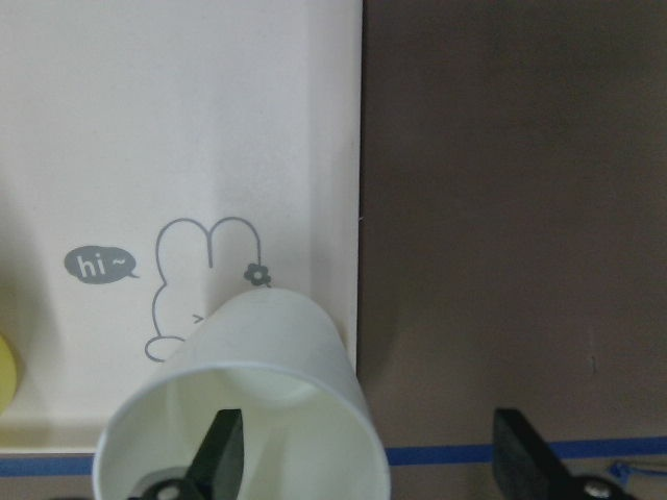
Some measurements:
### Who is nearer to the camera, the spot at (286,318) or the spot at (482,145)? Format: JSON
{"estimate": "spot at (286,318)"}

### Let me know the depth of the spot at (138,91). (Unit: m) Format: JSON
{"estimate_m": 0.178}

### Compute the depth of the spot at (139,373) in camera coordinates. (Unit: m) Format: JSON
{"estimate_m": 0.209}

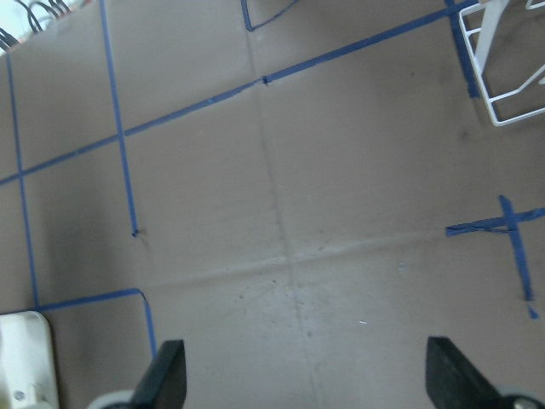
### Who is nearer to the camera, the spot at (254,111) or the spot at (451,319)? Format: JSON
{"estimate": "spot at (451,319)"}

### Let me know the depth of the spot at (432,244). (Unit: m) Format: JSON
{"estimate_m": 0.438}

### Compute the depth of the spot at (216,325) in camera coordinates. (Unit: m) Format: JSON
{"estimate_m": 0.540}

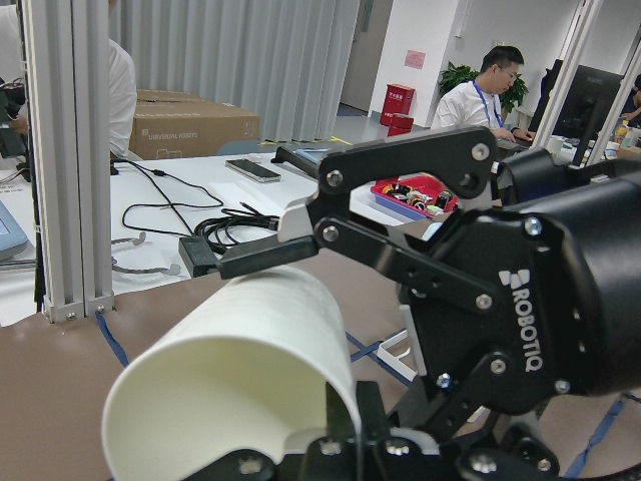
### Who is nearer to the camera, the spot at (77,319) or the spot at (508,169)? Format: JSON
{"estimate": "spot at (508,169)"}

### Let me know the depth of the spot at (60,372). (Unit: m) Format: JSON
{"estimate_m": 0.449}

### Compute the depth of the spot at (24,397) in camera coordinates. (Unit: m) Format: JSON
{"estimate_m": 0.415}

